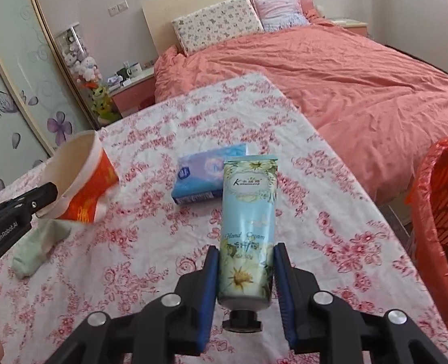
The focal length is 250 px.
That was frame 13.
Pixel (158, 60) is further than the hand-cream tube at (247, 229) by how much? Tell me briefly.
Approximately 1.656 m.

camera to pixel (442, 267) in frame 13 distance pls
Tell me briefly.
Estimated at 0.122 m.

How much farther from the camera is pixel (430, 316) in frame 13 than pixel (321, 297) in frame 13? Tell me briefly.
0.028 m more distance.

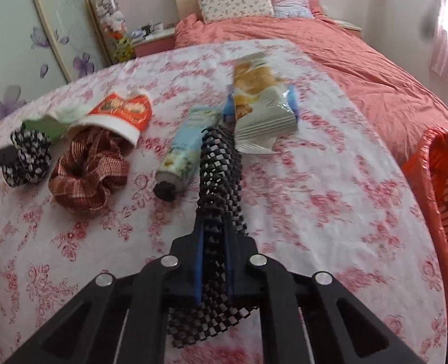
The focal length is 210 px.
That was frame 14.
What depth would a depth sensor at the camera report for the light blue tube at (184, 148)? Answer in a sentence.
Its depth is about 0.166 m.

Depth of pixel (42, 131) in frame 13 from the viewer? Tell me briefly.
About 1.393 m.

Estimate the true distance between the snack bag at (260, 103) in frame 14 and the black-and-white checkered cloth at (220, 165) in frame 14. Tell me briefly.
Looks like 0.062 m.

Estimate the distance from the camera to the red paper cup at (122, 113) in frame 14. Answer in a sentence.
The red paper cup at (122, 113) in frame 14 sits about 0.177 m away.

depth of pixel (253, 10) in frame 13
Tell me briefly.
Close to 1.696 m.

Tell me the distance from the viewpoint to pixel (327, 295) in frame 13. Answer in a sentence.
The camera is 0.073 m from pixel (327, 295) in frame 13.

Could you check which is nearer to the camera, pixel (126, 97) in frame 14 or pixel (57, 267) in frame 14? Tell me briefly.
Pixel (57, 267) in frame 14, I think.

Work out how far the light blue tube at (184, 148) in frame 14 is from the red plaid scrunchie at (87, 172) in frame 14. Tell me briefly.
Just about 0.084 m.

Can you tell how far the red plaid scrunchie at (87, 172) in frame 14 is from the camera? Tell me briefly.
Maybe 0.148 m.

